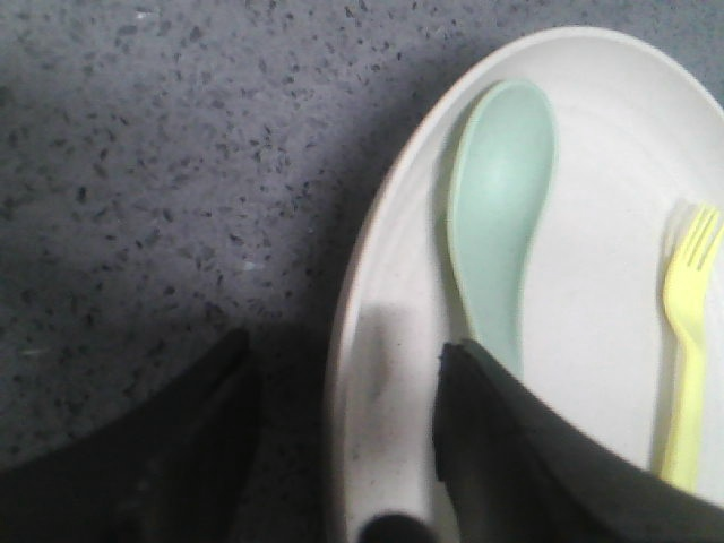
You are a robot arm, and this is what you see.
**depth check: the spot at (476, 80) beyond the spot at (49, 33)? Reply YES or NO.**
YES

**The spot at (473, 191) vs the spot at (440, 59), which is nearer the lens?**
spot at (473, 191)

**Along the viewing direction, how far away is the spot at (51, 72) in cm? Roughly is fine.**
12

